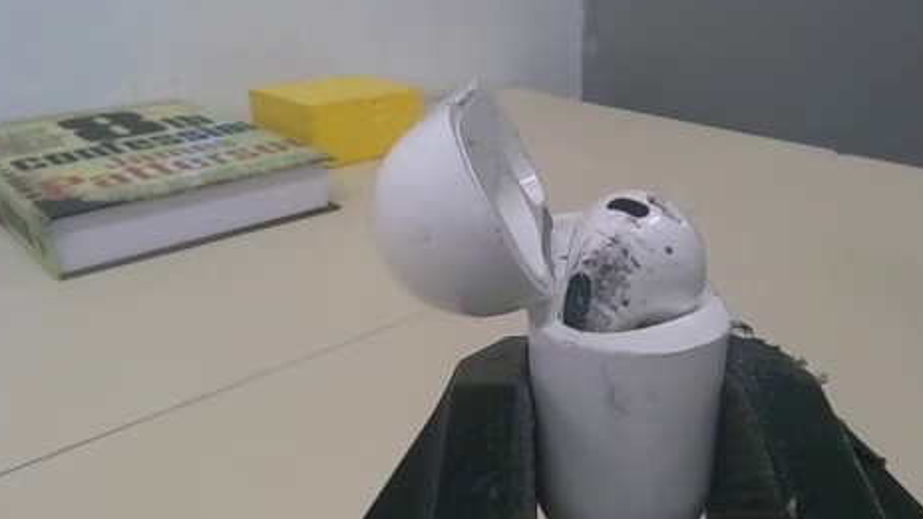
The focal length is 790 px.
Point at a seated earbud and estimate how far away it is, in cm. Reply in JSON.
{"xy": [629, 263], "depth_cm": 7.3}
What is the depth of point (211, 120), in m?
0.558
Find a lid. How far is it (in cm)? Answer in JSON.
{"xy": [442, 207], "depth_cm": 7.0}
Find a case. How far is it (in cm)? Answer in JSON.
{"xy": [615, 456], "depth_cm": 7.5}
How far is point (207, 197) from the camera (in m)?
0.429
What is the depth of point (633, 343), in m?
0.072
